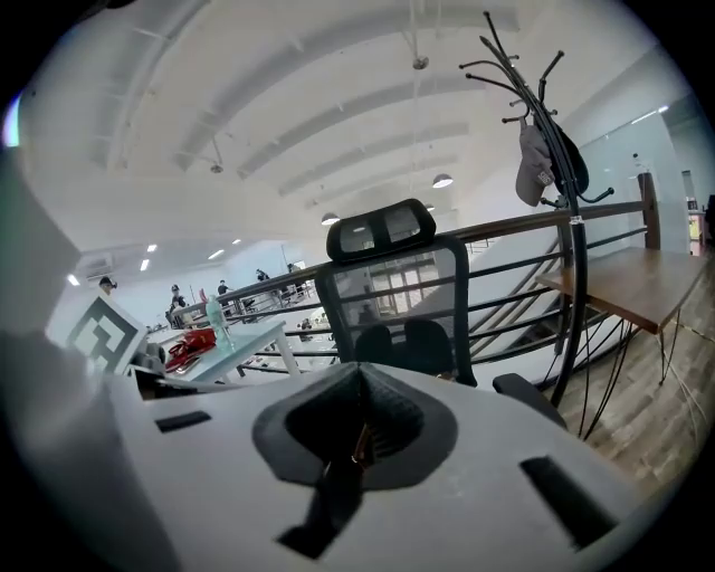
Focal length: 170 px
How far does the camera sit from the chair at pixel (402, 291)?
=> Around 52.3 centimetres.
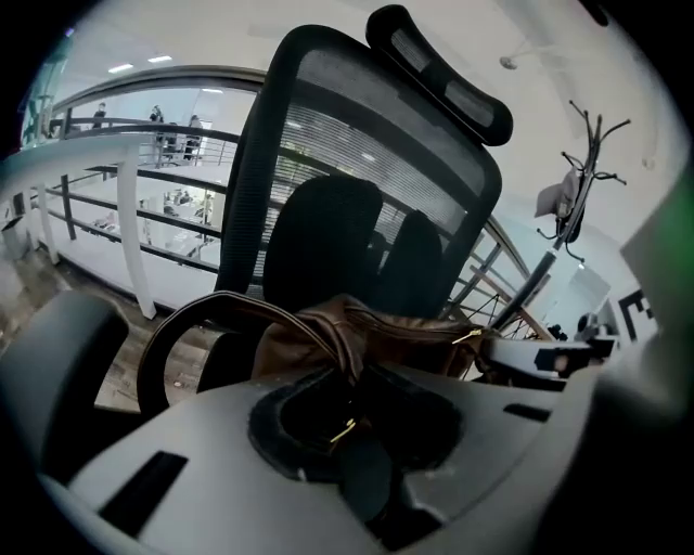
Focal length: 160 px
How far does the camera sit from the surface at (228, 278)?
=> Around 17.3 centimetres.
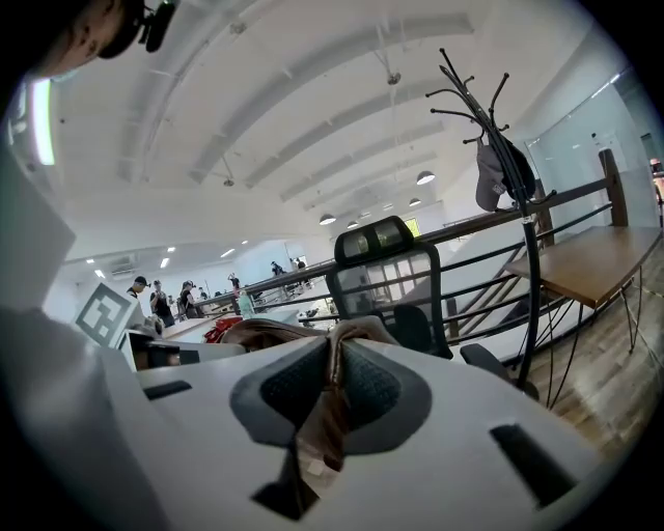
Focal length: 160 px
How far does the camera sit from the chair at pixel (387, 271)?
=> Around 65.9 centimetres.
